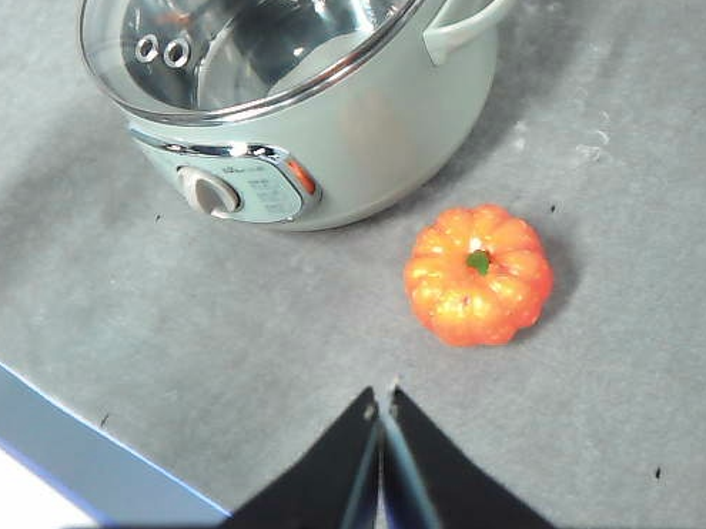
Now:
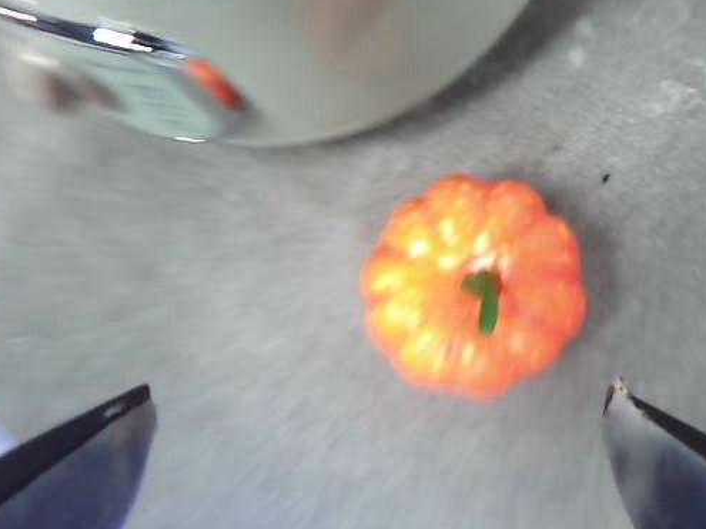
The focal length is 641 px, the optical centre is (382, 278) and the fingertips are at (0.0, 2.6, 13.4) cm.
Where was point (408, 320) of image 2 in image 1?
[436, 291]
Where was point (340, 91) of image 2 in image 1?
[372, 175]
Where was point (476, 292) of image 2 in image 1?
[475, 265]
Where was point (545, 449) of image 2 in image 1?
[551, 382]
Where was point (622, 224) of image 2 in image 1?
[569, 232]
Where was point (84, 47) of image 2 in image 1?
[222, 159]
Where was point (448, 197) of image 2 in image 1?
[449, 217]
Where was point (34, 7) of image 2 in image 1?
[190, 142]
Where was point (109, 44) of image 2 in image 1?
[237, 155]
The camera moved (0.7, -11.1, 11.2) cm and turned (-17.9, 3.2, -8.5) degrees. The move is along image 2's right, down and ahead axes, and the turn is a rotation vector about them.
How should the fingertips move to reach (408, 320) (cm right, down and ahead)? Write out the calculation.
In image 1: (436, 291)
Lens distortion: small
With the camera's turn undone = (436, 291) rotated by (17.9, -3.2, 8.5) degrees = (414, 92)
Parallax in y = 92 - 320 = -228 px
Pixels from centre = 92 - 278 = -186 px
Depth = (focal length * move down - pixels from centre * move ahead) / parallax = (641 * (-11.1) - (-186) * 11.2) / (-228) = (-7115.1 - (-2083.2)) / (-228) = -5031.9 / (-228) = 22.1 cm
Right of the camera = (x - centre x) * depth / focal length = (408 - 382) * 22.1 / 641 = 0.9 cm
Down from the camera = (y - centre y) * depth / focal length = (320 - 278) * 22.1 / 641 = 1.4 cm
From the fingertips = (right, down, depth) - fingertips = (0.9, 1.4, 22.1) - (0.0, 2.6, 13.4) = (0.9, -1.2, 8.7) cm
If I closed now, would that point be between the fingertips? no
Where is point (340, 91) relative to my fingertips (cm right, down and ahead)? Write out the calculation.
In image 1: (372, 175)
Lens distortion: small
With the camera's turn undone = (372, 175) rotated by (17.9, -3.2, 8.5) degrees = (366, -52)
Parallax in y = -52 - 91 = -143 px
Pixels from centre = -52 - 278 = -330 px
Depth = (focal length * move down - pixels from centre * move ahead) / parallax = (641 * (-11.1) - (-330) * 11.2) / (-143) = (-7115.1 - (-3696)) / (-143) = -3419.1 / (-143) = 23.9 cm
Right of the camera = (x - centre x) * depth / focal length = (340 - 382) * 23.9 / 641 = -1.6 cm
Down from the camera = (y - centre y) * depth / focal length = (91 - 278) * 23.9 / 641 = -7.0 cm
From the fingertips = (right, down, depth) - fingertips = (-1.6, -7.0, 23.9) - (0.0, 2.6, 13.4) = (-1.6, -9.6, 10.5) cm
If I closed now, would that point be between the fingertips? no
